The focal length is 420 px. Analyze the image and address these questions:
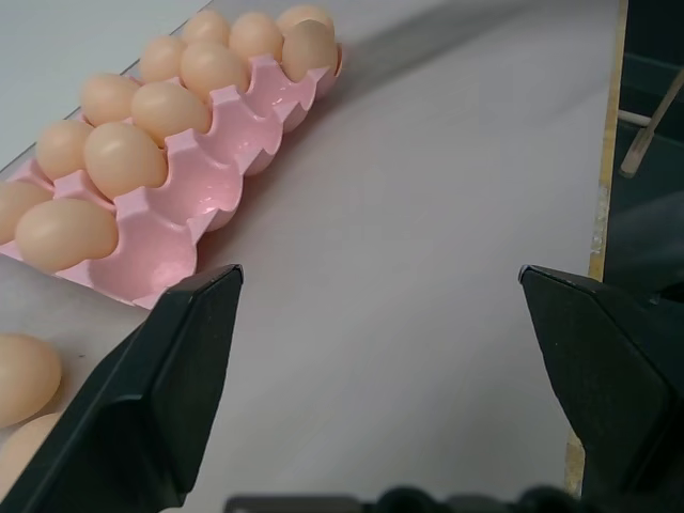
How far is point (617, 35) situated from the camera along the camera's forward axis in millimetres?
316

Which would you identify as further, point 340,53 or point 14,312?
point 340,53

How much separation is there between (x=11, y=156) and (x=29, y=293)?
0.13 metres

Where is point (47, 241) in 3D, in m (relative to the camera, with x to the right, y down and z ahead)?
(-0.137, -0.008, 0.193)

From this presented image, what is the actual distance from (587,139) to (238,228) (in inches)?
8.33

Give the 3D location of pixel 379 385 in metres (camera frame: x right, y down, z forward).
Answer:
(0.015, 0.052, 0.172)

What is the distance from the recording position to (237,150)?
0.816ft

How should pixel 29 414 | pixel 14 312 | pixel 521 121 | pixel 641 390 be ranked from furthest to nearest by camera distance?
pixel 521 121 → pixel 14 312 → pixel 29 414 → pixel 641 390

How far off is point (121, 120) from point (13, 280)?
11.0 cm

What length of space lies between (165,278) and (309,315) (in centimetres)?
7.3

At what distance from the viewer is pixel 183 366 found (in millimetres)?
67

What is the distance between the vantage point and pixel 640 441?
0.06m

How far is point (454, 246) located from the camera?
21.1cm

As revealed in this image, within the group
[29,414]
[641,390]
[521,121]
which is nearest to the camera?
[641,390]

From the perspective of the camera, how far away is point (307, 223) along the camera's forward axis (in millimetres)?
229

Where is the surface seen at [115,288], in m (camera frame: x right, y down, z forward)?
(-0.107, 0.014, 0.197)

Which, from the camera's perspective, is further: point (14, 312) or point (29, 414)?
point (14, 312)

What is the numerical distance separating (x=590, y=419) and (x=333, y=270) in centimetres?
14.4

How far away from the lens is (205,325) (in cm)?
7.7

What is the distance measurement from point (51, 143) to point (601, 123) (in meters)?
0.32

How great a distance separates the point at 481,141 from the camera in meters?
0.26

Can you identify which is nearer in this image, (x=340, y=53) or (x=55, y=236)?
(x=55, y=236)

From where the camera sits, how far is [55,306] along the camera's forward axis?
0.21m
